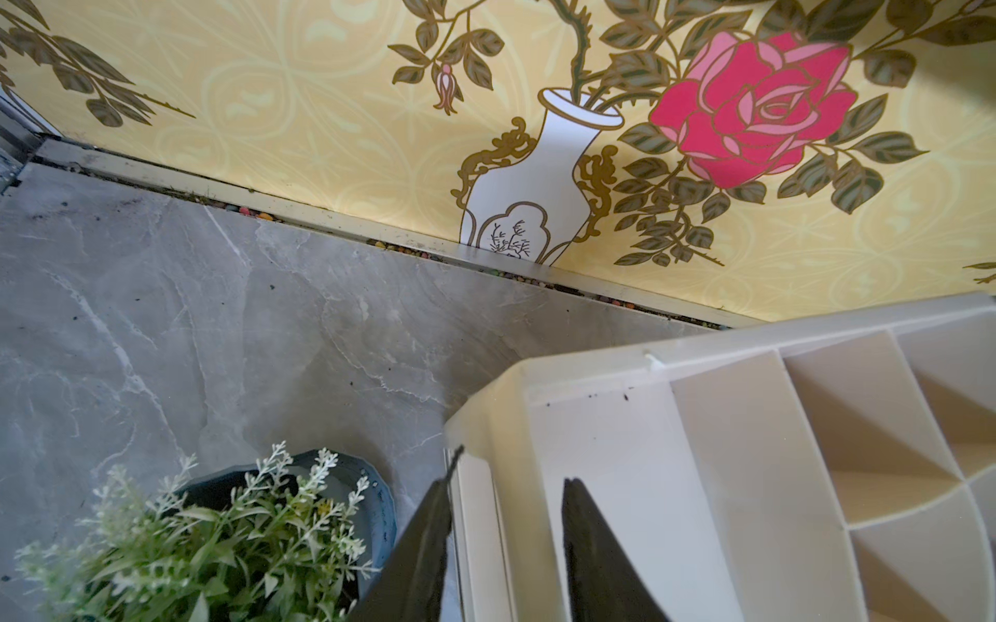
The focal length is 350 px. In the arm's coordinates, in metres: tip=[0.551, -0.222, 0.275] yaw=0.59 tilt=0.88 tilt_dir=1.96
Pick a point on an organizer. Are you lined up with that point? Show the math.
Organizer: at (783, 456)
Going straight down, the gripper lands at: (501, 498)
Error right in the picture ≈ 0.085 m
Error up in the picture ≈ 0.009 m
Picture right, in the arm's axes = (cos(yaw), sin(yaw)) = (cos(0.59), sin(0.59)) = (0.831, 0.556)
Picture up, in the arm's axes = (-sin(yaw), cos(yaw)) = (-0.556, 0.831)
Move = error right · picture right + error up · picture up = 0.085 · (0.831, 0.556) + 0.009 · (-0.556, 0.831) = (0.066, 0.055) m
Target = tip + move = (0.551, -0.222) + (0.066, 0.055) = (0.617, -0.167) m
Distance to move = √(0.066² + 0.055²) = 0.086 m
Lined up (within 0.02 m)? 0.086 ≥ 0.02, so no
